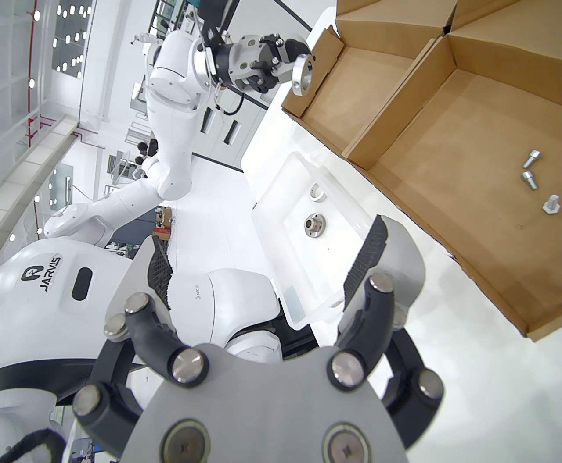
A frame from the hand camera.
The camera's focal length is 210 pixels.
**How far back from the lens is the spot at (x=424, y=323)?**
roughly 10.8 inches

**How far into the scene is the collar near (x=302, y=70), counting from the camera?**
roughly 10.8 inches

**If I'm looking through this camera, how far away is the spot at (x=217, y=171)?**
roughly 142.9 inches

